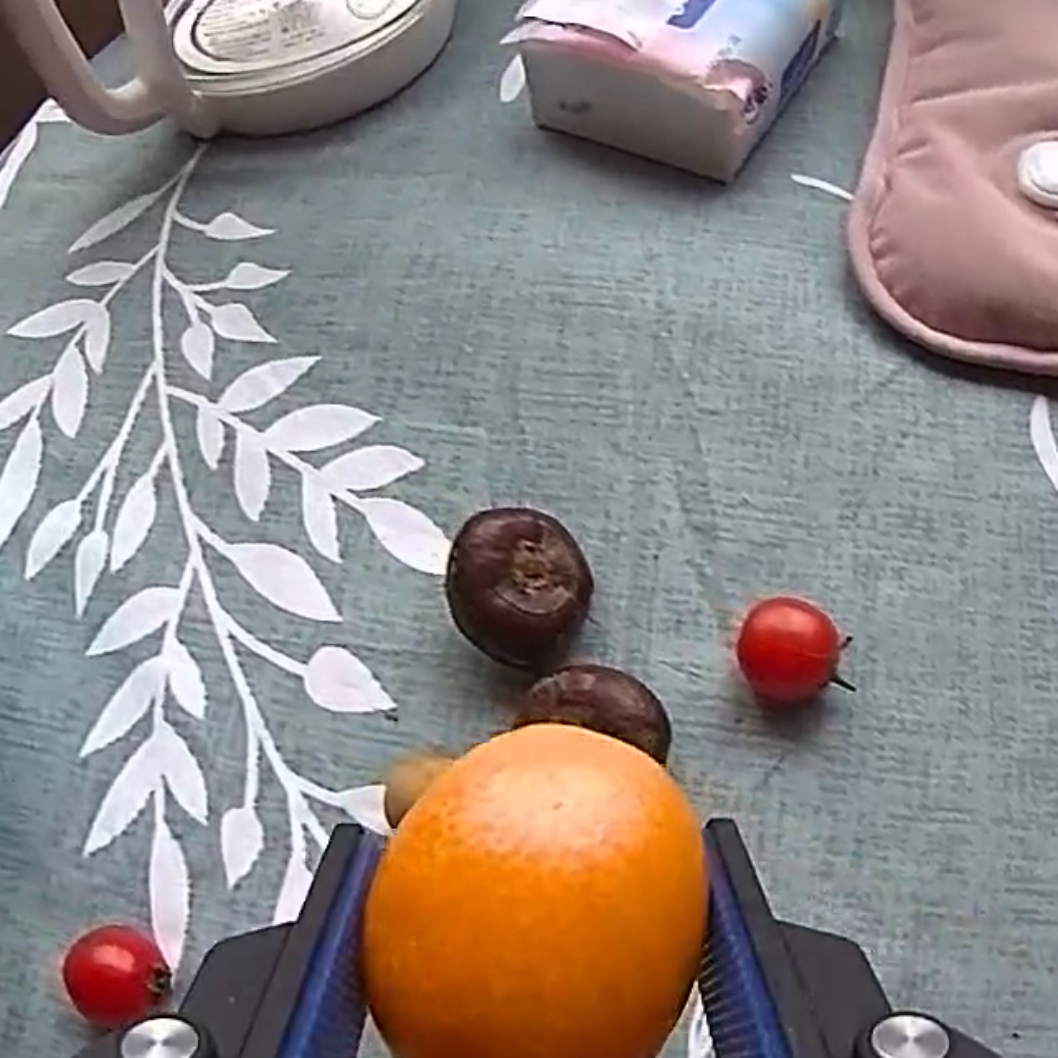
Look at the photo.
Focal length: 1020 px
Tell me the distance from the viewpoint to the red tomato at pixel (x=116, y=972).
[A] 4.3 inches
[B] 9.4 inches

[B] 9.4 inches

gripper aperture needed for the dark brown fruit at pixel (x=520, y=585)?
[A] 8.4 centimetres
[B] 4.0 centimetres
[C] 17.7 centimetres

[B] 4.0 centimetres

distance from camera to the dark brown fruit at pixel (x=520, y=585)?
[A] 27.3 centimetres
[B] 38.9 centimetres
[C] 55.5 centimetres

[A] 27.3 centimetres

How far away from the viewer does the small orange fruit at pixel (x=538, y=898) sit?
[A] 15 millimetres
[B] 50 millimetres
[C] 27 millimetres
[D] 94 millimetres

[D] 94 millimetres

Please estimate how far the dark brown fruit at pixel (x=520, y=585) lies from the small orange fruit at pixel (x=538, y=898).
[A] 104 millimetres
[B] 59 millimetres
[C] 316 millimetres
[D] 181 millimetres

[D] 181 millimetres

